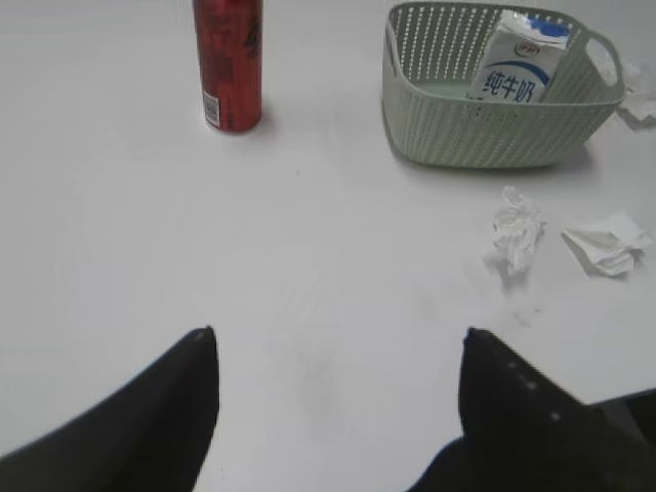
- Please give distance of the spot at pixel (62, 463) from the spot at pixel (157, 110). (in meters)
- They're about 0.484 m apart.
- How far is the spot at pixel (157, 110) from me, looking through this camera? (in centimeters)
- Its depth is about 50.5 cm.
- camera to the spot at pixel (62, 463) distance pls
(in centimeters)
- It's about 6.7 cm away.
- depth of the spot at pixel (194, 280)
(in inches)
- Around 15.4 in.
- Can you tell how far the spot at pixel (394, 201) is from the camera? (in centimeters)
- The camera is 45.9 cm from the spot at pixel (394, 201).
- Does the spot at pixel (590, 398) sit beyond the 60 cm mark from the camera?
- No.
